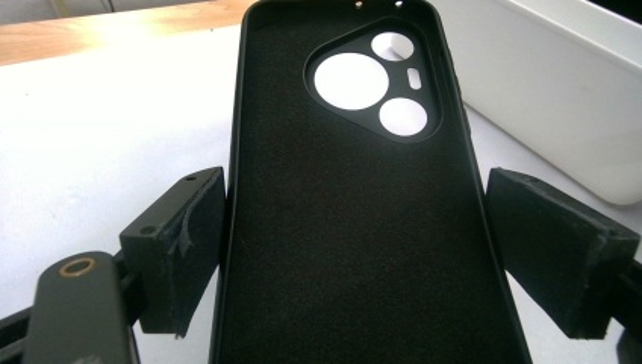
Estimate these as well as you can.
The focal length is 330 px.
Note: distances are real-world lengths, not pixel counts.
Pixel column 238, row 308 to pixel column 143, row 291, how far?
Answer: 23 millimetres
Find the depth of the case located at column 349, row 228.
[1] 87 millimetres [2] 22 millimetres [3] 55 millimetres [4] 34 millimetres
Answer: [1] 87 millimetres
Pixel column 606, row 176 and pixel column 279, row 272: which of them is farther from the lens?
[1] pixel column 279, row 272 [2] pixel column 606, row 176
Answer: [2] pixel column 606, row 176
pixel column 489, row 210 vs pixel column 117, row 123, which is further away
[1] pixel column 489, row 210 [2] pixel column 117, row 123
Answer: [2] pixel column 117, row 123
depth of pixel column 238, row 308
[1] 78 millimetres [2] 135 millimetres
Answer: [1] 78 millimetres
Work out how far the case located at column 349, row 228 is from pixel column 117, row 123.
[1] 129 millimetres [2] 209 millimetres [3] 80 millimetres [4] 338 millimetres
Answer: [2] 209 millimetres
Depth-wise, which is further back, pixel column 450, row 210 or pixel column 143, row 291?
[1] pixel column 143, row 291 [2] pixel column 450, row 210
Answer: [2] pixel column 450, row 210
What distance separates pixel column 279, row 272 from pixel column 606, row 176?
[1] 285 millimetres [2] 163 millimetres
Answer: [1] 285 millimetres
